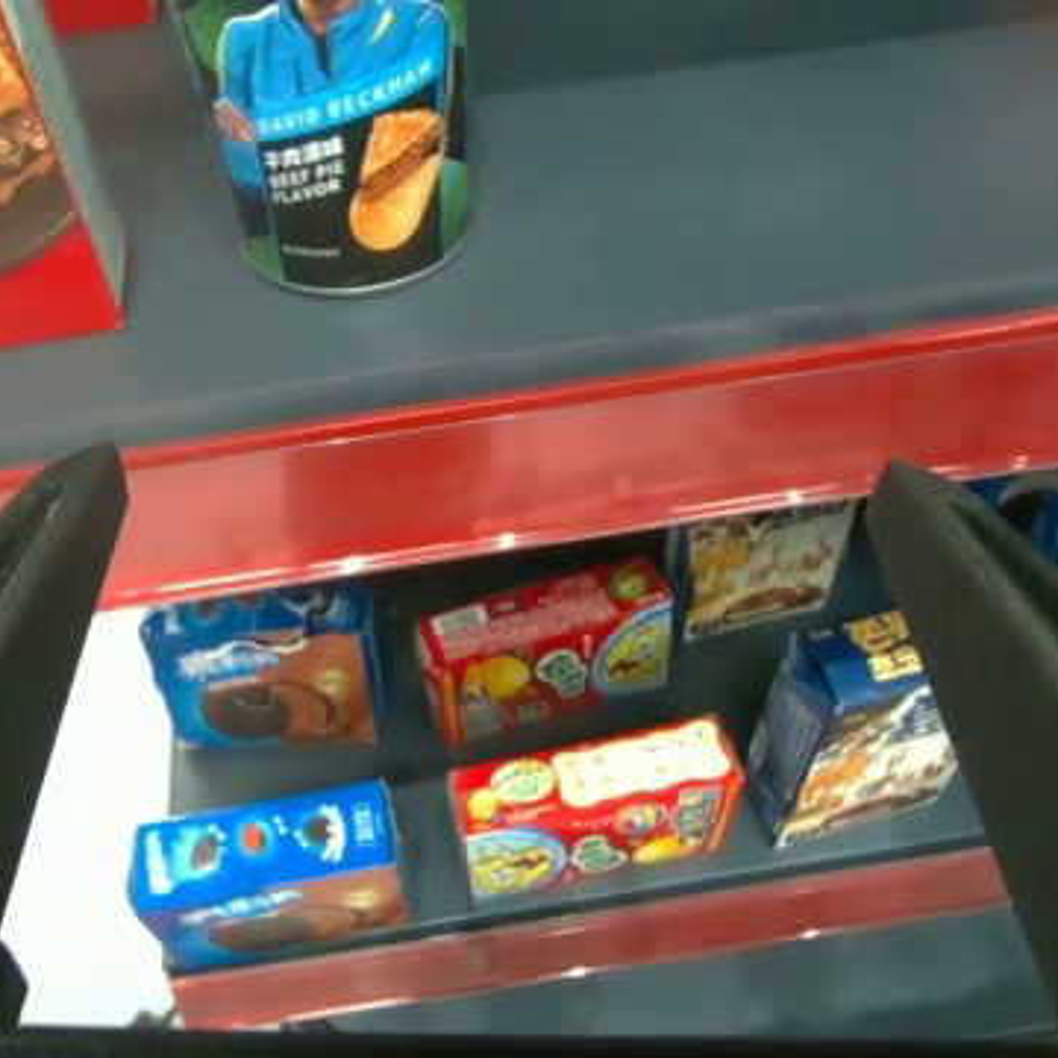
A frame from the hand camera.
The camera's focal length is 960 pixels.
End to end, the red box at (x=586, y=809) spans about 0.146 m.
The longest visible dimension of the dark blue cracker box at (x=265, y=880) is 0.131 m.
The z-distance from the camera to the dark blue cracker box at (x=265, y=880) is 0.470 m.
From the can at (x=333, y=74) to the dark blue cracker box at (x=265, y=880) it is 0.381 m.
